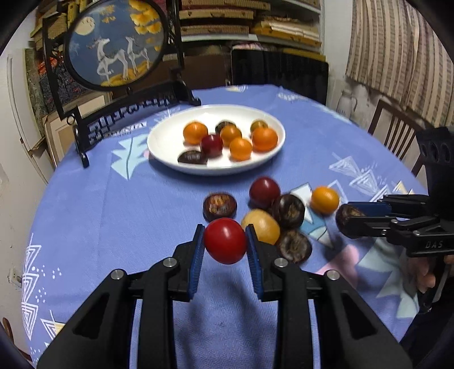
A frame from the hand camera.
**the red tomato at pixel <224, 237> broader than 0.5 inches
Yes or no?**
Yes.

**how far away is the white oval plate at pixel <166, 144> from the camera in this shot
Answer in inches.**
12.4 inches.

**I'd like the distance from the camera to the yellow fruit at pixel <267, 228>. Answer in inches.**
6.3 inches.

